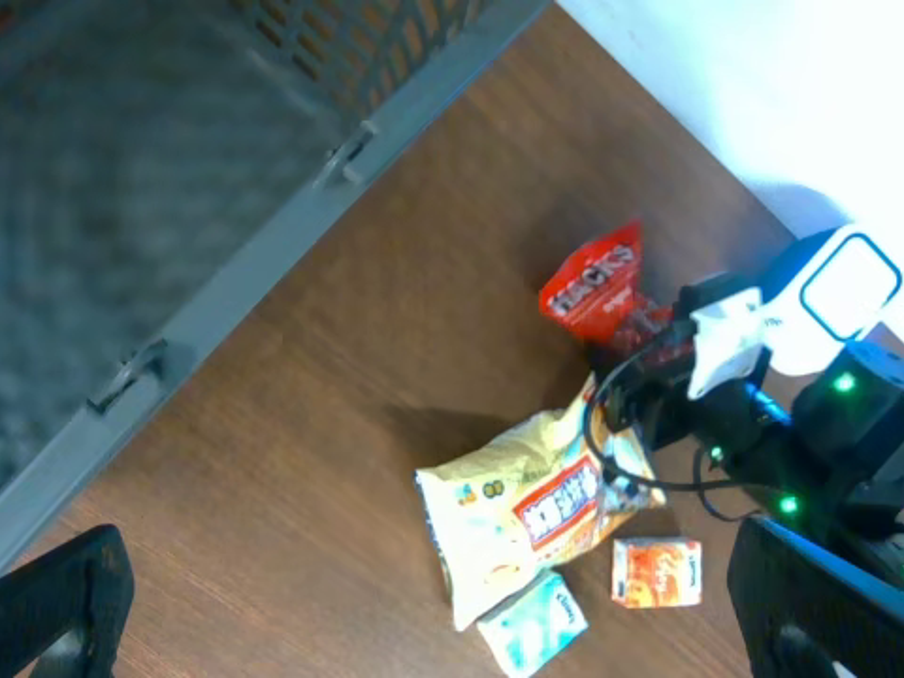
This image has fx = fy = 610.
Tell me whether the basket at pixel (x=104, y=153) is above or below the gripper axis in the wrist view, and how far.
0.3 centimeters up
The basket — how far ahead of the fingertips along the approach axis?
roughly 36.7 centimeters
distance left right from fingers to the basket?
23.2 centimeters left
